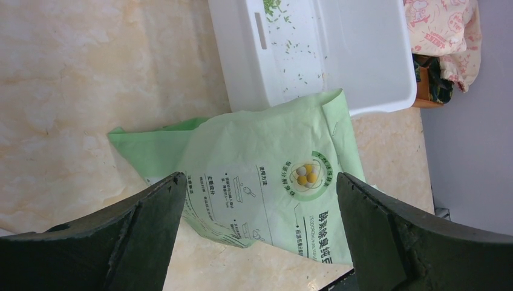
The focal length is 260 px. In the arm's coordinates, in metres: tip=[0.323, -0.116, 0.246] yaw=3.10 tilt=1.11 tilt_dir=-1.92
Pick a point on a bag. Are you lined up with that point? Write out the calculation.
Bag: pixel (272, 176)
Going straight down, the gripper lands at: (198, 181)
Gap right in the picture ≈ 0.048 m
Gap up in the picture ≈ 0.004 m
Picture right, in the arm's axes = (cos(yaw), sin(yaw)) = (cos(3.10), sin(3.10)) = (-0.999, 0.042)
Picture up, in the arm's axes = (-sin(yaw), cos(yaw)) = (-0.042, -0.999)
Move = gap right × picture right + gap up × picture up = 0.048 × (-0.999, 0.042) + 0.004 × (-0.042, -0.999) = (-0.048, -0.002) m
Goal = tip + move = (0.323, -0.116) + (-0.048, -0.002) = (0.275, -0.118) m
Distance to move = √((-0.048)² + (-0.002)²) = 0.048 m
Lined up (within 0.02 m)? 0.048 ≥ 0.02, so no
